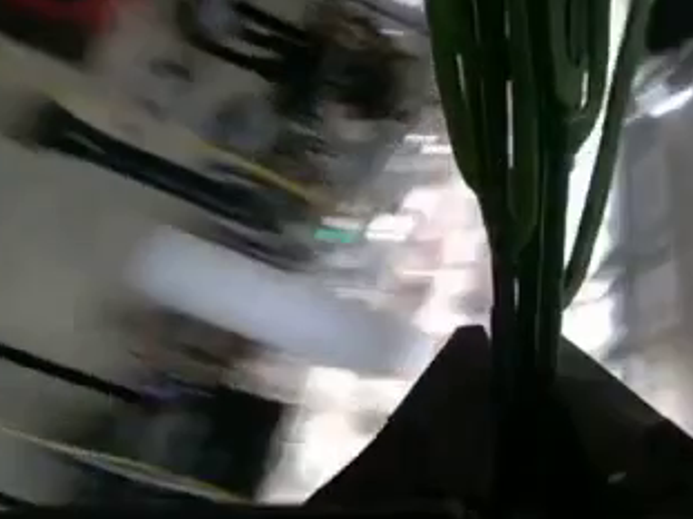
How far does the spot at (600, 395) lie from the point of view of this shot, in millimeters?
77 mm or so.
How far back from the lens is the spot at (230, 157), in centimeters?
About 307.1 cm.
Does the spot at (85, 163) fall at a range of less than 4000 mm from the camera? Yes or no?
yes
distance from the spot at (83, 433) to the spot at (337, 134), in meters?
Approximately 1.539 m.
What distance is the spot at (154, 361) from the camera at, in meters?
The depth is 2.852 m.
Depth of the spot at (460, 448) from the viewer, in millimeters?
It's roughly 69 mm from the lens.
